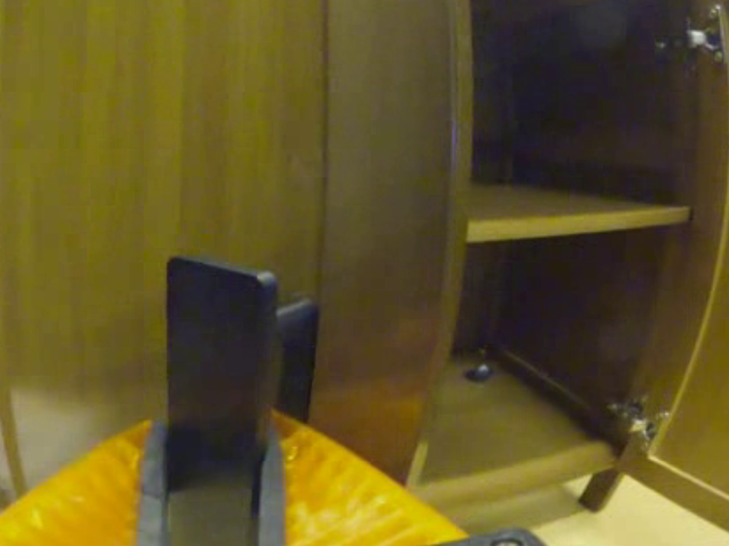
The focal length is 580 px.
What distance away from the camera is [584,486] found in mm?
638

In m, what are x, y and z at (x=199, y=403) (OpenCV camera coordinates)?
(-0.038, 0.038, 0.134)

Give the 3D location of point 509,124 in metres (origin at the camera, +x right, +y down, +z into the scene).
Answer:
(0.214, -0.221, 0.765)

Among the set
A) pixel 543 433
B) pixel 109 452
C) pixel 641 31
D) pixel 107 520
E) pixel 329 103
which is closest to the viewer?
pixel 107 520

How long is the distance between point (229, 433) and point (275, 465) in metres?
0.02

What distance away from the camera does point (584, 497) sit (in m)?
0.61

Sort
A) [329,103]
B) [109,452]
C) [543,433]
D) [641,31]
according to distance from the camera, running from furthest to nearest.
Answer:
[543,433] → [641,31] → [329,103] → [109,452]

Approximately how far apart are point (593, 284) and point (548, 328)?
115 mm

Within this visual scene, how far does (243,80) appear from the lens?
0.541ft

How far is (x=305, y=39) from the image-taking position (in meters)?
0.15

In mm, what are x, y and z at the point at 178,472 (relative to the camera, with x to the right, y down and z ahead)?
(-44, 63, 139)

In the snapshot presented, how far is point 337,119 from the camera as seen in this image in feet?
0.52

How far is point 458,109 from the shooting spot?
13.7cm

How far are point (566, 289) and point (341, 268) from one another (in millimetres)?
592

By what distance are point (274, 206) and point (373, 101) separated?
48 millimetres

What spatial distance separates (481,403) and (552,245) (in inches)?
9.44

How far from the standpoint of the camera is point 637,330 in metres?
0.57

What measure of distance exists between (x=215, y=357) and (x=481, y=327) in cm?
78.0

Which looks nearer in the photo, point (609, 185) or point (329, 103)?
point (329, 103)

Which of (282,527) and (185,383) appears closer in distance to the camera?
(282,527)

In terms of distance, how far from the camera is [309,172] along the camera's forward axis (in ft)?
0.55

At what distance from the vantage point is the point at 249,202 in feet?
0.57

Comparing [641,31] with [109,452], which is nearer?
[109,452]
